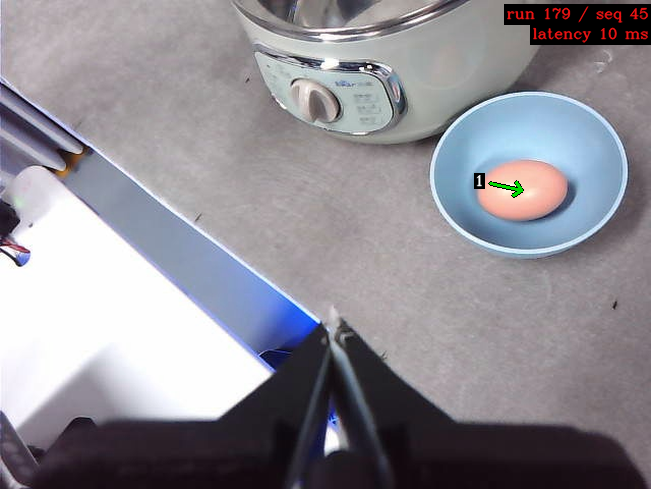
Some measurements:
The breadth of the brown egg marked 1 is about 1.7 inches.
